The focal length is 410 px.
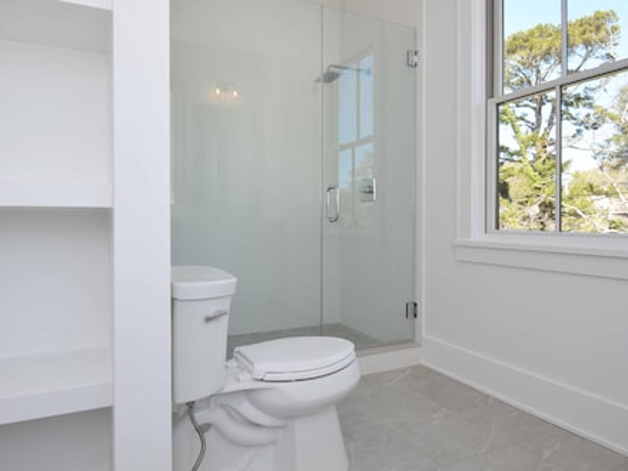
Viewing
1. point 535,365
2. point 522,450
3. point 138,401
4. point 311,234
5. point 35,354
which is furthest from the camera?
point 311,234

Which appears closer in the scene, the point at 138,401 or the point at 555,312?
the point at 138,401

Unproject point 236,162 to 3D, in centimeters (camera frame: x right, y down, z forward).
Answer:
(-45, -42, 228)

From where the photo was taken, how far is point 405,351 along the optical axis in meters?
2.58

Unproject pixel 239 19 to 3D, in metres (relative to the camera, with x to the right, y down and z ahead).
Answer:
(-0.43, -1.23, 2.28)

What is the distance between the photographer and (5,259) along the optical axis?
1.15 meters

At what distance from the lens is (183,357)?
1.15m

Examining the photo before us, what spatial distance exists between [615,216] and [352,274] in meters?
1.34

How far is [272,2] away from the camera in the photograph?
237 cm

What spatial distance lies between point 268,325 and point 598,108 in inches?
75.3

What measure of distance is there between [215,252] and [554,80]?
1.88 meters

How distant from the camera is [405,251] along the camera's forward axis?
2713mm

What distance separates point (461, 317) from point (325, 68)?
168 centimetres

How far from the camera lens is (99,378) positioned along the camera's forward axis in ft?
3.33

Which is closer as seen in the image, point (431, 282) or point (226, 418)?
point (226, 418)

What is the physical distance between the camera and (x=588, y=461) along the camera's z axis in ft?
5.34

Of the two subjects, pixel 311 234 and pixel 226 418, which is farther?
pixel 311 234

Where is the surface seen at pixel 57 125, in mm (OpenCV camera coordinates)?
(-796, -342, 1193)

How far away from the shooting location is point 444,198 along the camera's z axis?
2.50 metres

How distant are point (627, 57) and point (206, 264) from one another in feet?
6.84

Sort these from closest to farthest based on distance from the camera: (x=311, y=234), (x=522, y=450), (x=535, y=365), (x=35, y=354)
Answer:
(x=35, y=354) < (x=522, y=450) < (x=535, y=365) < (x=311, y=234)

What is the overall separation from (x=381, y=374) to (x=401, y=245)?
805 millimetres

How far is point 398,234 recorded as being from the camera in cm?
270
